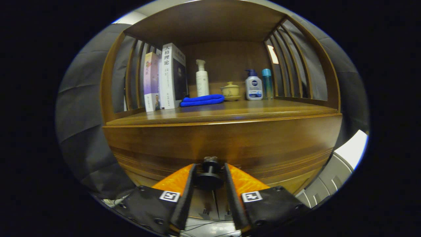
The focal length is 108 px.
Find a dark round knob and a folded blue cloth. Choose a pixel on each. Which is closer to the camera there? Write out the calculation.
Dark round knob: pixel (209, 177), depth ≈ 11.2 cm
Folded blue cloth: pixel (202, 100), depth ≈ 31.8 cm
Compare the depths: 11.2 < 31.8
Closer: dark round knob
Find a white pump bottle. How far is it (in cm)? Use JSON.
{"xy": [202, 78], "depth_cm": 35.2}
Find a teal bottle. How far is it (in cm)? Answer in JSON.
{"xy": [266, 83], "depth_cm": 34.5}
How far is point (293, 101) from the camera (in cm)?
26.8
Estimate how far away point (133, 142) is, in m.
0.158
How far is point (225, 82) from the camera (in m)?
0.439
